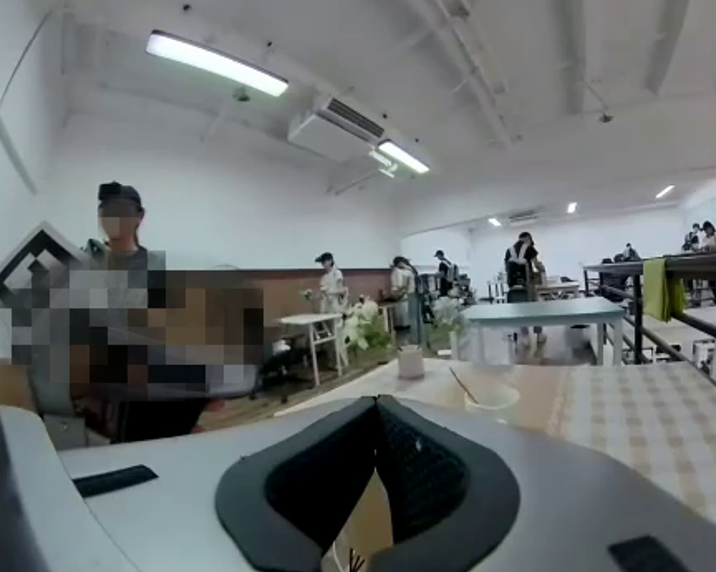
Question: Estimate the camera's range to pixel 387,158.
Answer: about 3.14 m

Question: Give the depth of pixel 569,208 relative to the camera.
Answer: about 3.55 m

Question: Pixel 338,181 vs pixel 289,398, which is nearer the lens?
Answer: pixel 289,398

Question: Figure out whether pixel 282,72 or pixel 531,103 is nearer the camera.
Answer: pixel 282,72

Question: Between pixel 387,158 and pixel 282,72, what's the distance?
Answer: about 1.70 m

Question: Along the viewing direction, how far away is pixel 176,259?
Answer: about 2.45 m

